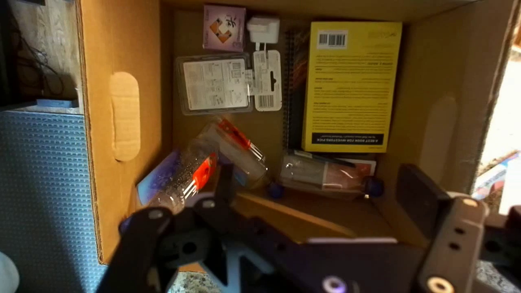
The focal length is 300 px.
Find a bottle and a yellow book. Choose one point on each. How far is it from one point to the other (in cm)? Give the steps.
Bottle: at (239, 151), depth: about 50.0 cm
Yellow book: at (353, 47), depth: about 46.8 cm
Gap across the image: about 24.4 cm
Depth gap = 50.0 - 46.8 = 3.2 cm
Distance = sqrt(gap across the image^2 + depth gap^2) = sqrt(24.4^2 + 3.2^2) = 24.6 cm
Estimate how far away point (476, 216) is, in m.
0.107
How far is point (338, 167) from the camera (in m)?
0.546
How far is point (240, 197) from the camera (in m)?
0.529
